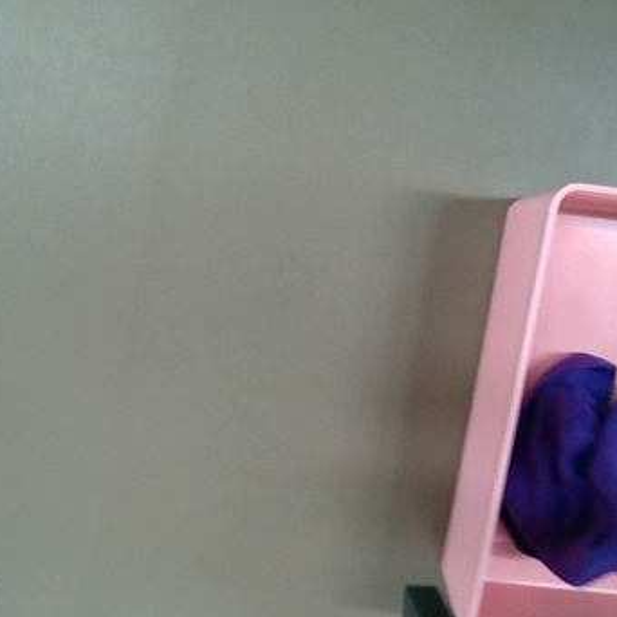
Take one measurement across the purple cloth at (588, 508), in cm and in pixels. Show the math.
Real size ≈ 16.0 cm
Endpoints: (576, 586), (611, 365)
Size in the image = sqrt((611 - 576)^2 + (586 - 365)^2) = 224 px
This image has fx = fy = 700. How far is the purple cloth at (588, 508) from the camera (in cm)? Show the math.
Distance = focal length * real size / size in the image = 700 * 16.0 / 224 = 50.0 cm
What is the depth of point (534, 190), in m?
0.494
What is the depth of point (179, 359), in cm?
52.6
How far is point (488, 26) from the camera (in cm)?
47.1
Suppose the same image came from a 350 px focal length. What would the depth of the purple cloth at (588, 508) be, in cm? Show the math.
Distance = focal length * real size / size in the image = 350 * 16.0 / 224 = 25.0 cm
